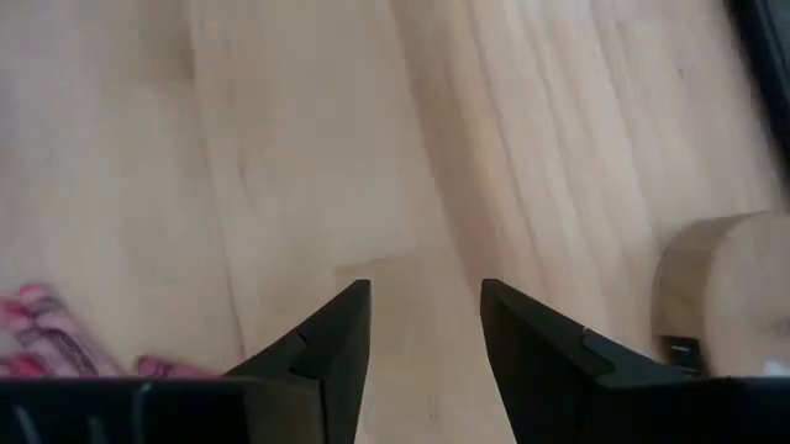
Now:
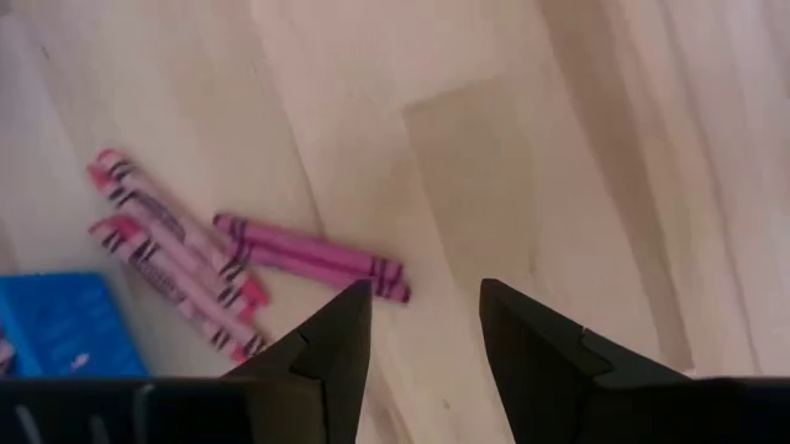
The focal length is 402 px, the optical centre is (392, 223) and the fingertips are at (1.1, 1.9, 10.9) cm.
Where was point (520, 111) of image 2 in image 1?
[427, 278]
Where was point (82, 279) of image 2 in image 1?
out of view
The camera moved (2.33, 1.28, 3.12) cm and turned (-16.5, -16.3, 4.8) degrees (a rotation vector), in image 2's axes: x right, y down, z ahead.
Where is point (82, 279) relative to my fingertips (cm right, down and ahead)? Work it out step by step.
In image 1: out of view, so can't triangulate
Depth ≈ 16.1 cm
Right of the camera ≈ -12.6 cm
Down from the camera ≈ 2.3 cm
Offset = (right, down, depth) - fingertips = (-12.6, 2.3, 16.1) - (1.1, 1.9, 10.9) = (-13.7, 0.4, 5.2) cm
Would closing now pinch that exact spot? no
